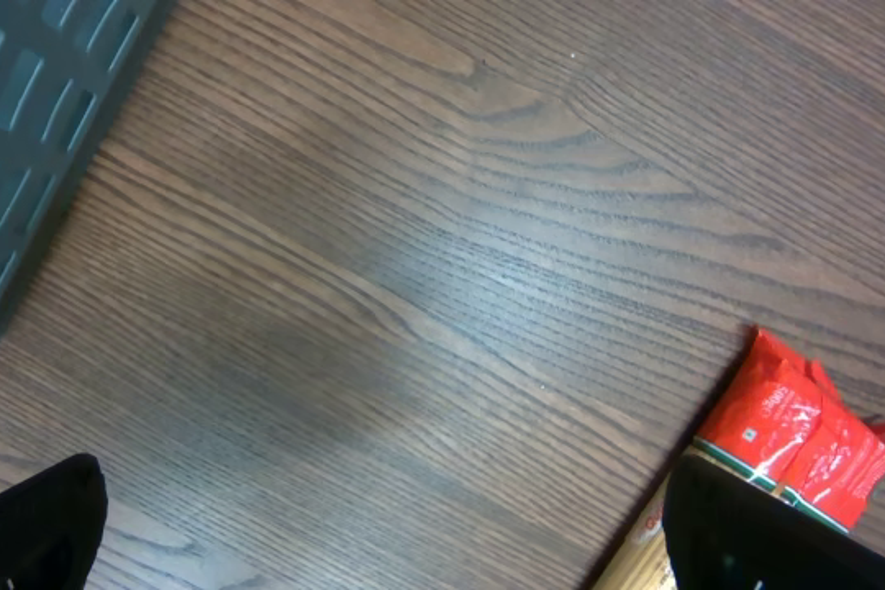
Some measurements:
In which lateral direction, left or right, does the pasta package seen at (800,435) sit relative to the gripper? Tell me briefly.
Right for the pasta package seen at (800,435).

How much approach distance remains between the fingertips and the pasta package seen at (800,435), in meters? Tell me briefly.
About 0.124 metres.

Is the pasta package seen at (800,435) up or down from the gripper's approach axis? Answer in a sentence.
Move the gripper down.

